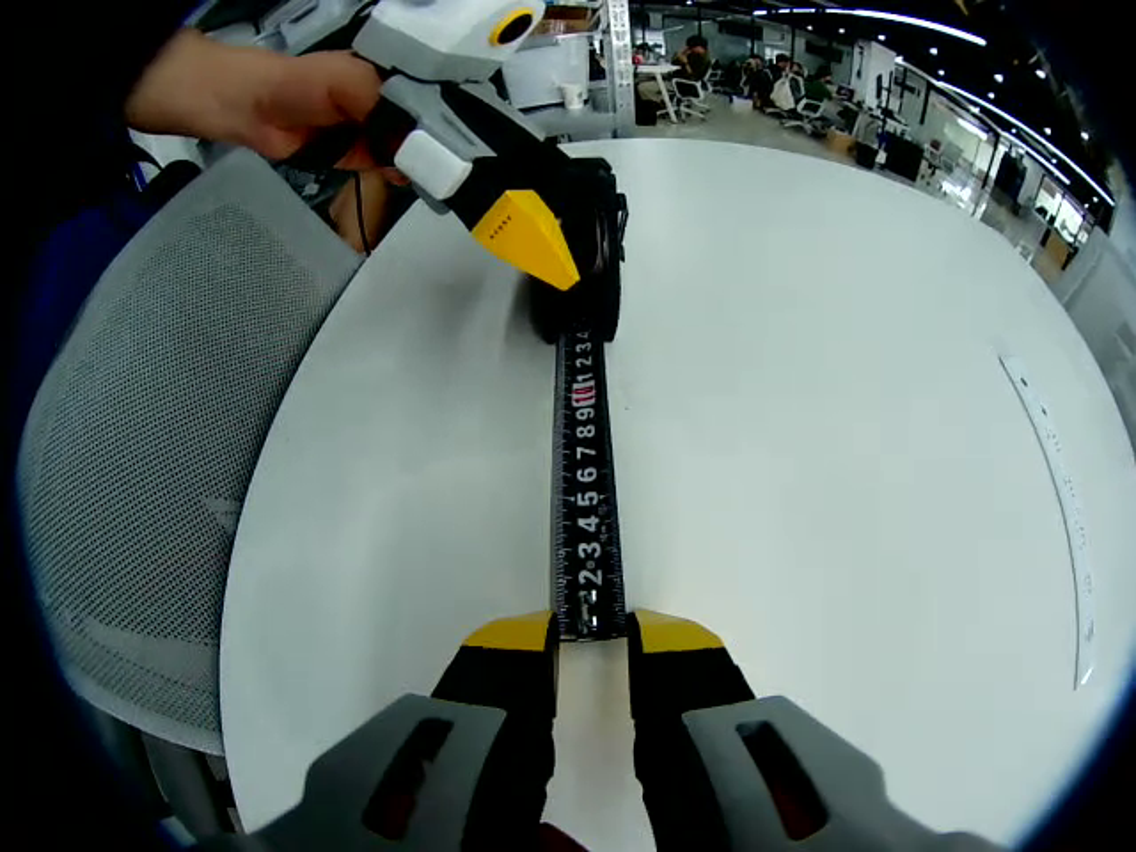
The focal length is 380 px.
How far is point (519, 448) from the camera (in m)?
0.17
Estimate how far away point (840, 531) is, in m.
0.13
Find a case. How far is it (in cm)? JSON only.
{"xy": [583, 251], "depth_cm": 15.5}
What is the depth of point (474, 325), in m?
0.22
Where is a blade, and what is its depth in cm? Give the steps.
Position in the image: (586, 515)
Endpoints: (552, 482), (615, 482)
Apparent span = 615 - 552 = 63 px
Physical span: about 2.3 cm
Depth = focal length * physical span / apparent span = 380 * 2.3 / 63 = 13.9 cm
